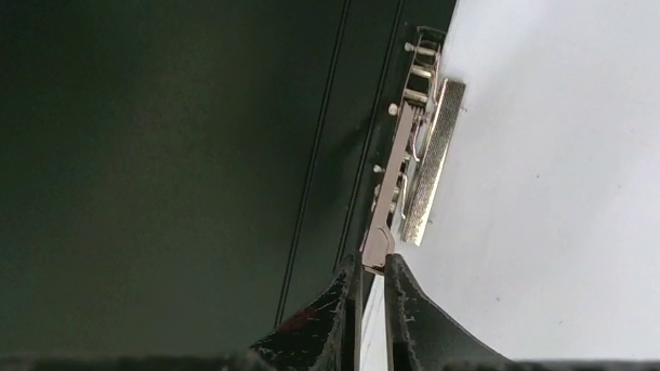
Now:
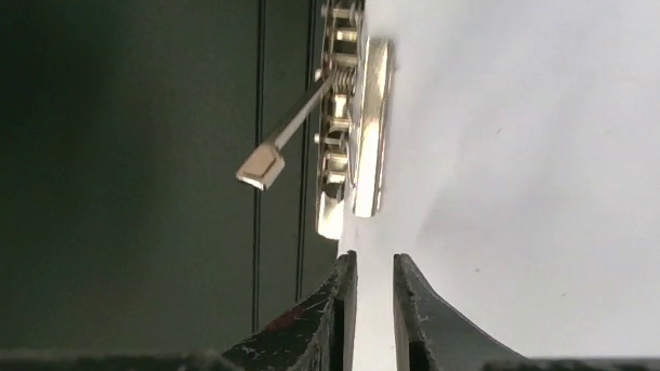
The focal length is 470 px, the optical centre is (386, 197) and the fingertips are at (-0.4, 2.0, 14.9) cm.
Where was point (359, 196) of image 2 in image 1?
[407, 225]
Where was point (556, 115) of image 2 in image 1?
[583, 168]
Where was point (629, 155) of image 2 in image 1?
[630, 207]
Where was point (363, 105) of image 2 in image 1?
[427, 141]
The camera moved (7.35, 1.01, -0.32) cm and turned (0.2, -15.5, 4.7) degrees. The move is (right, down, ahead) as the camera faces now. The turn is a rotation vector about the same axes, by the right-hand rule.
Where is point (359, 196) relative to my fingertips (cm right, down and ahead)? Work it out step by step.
Match in image 1: (407, 225)
Lens distortion: small
Corrected for the turn = (407, 225) rotated by (-0.2, 15.5, -4.7) degrees = (542, 221)
Disparity in x = 542 − 359 = 183 px
Pixels from centre = 542 − 386 = 156 px
Depth = (focal length × move right − pixels from centre × move ahead) ÷ disparity = (470 × 7.35 − 156 × (-0.32)) ÷ 183 = (3454.5 − (-49.92)) ÷ 183 = 3504.42 ÷ 183 = 19.1 cm
Right of the camera = (x − centre x) × depth ÷ focal length = (359 − 386) × 19.1 ÷ 470 = -1.1 cm
Down from the camera = (y − centre y) × depth ÷ focal length = (196 − 197) × 19.1 ÷ 470 = 0.0 cm
Offset = (right, down, depth) − fingertips = (-1.1, 0.0, 19.1) − (-0.4, 2.0, 14.9) = (-0.7, -2.0, 4.2) cm
If I closed now, would that point be between the fingertips? no
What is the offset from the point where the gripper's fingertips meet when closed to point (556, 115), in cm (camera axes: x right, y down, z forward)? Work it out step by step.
Match in image 1: (583, 168)
Lens distortion: small
Corrected for the turn = (583, 168) rotated by (-0.2, 15.5, -4.7) degrees = (752, 140)
Disparity in x = 752 − 556 = 196 px
Pixels from centre = 752 − 386 = 366 px
Depth = (focal length × move right − pixels from centre × move ahead) ÷ disparity = (470 × 7.35 − 366 × (-0.32)) ÷ 196 = (3454.5 − (-117.12)) ÷ 196 = 3571.62 ÷ 196 = 18.2 cm
Right of the camera = (x − centre x) × depth ÷ focal length = (556 − 386) × 18.2 ÷ 470 = 6.6 cm
Down from the camera = (y − centre y) × depth ÷ focal length = (115 − 197) × 18.2 ÷ 470 = -3.2 cm
Offset = (right, down, depth) − fingertips = (6.6, -3.2, 18.2) − (-0.4, 2.0, 14.9) = (7.0, -5.2, 3.3) cm
If I closed now, would that point be between the fingertips? no
